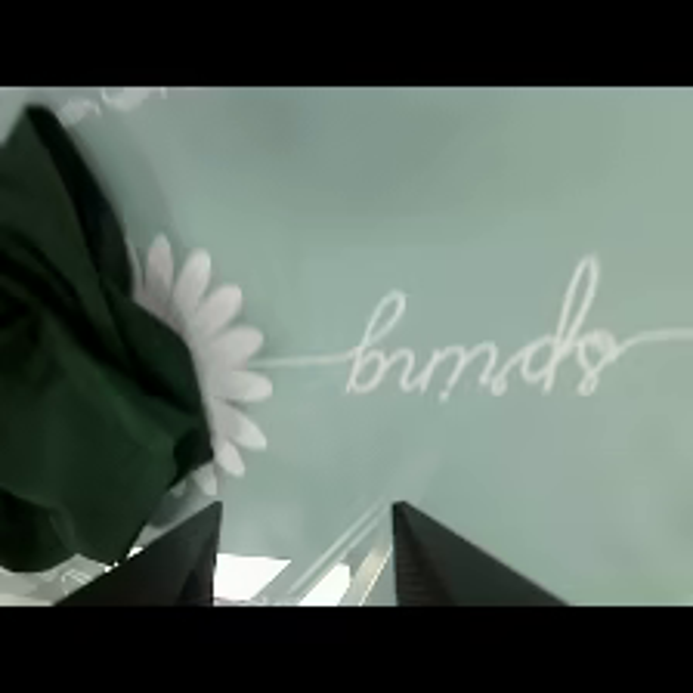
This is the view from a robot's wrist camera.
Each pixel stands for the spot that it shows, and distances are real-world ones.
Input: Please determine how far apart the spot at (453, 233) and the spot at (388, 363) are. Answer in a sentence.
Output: The direct distance between the spot at (453, 233) and the spot at (388, 363) works out to 5.3 cm.
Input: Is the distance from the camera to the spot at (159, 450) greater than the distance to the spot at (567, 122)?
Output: yep
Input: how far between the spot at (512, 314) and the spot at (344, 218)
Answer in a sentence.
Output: The spot at (512, 314) and the spot at (344, 218) sit about 6.9 cm from each other.
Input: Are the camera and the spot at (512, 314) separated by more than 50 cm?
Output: nope
